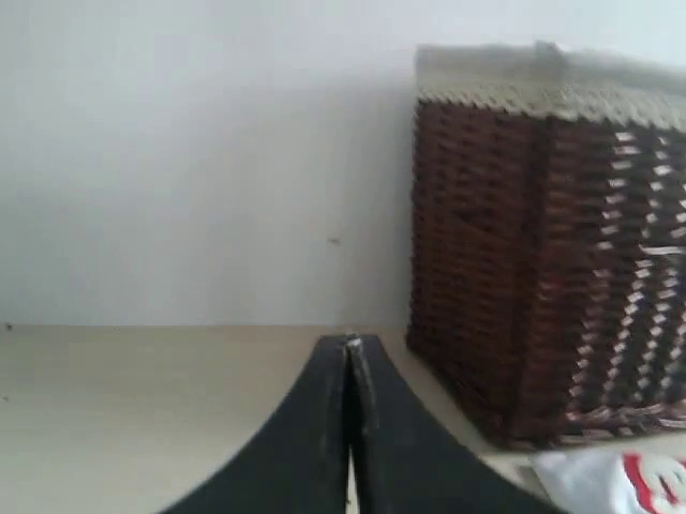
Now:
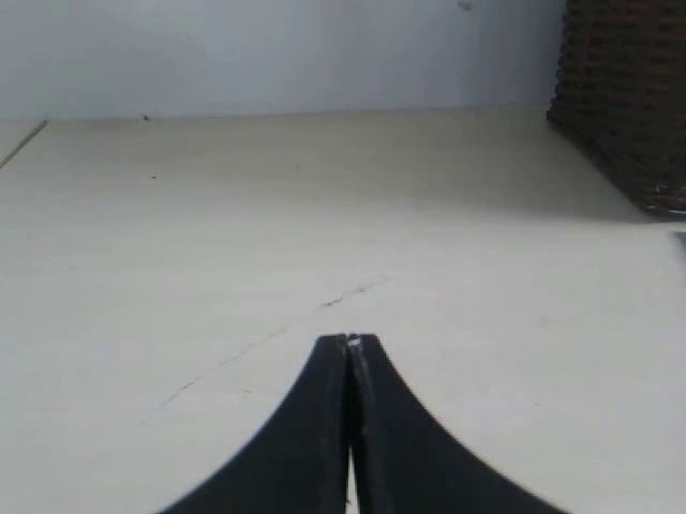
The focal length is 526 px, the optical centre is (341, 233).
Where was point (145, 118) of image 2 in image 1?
[8, 326]
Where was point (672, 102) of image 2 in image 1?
[498, 345]
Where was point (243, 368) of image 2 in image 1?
out of view
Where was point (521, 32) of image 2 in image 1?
[381, 267]
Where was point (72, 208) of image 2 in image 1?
out of view
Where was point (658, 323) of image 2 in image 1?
out of view
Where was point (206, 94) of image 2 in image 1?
[77, 305]
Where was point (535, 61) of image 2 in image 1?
[393, 291]
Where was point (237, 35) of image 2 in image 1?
[120, 253]
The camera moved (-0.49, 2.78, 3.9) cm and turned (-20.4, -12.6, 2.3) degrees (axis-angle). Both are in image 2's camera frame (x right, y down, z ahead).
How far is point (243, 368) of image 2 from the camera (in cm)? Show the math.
Same point in image 1: out of view, so can't triangulate
Depth ≈ 34.0 cm
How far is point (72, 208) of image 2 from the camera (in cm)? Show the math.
Same point in image 1: out of view, so can't triangulate
Depth ≈ 51.2 cm
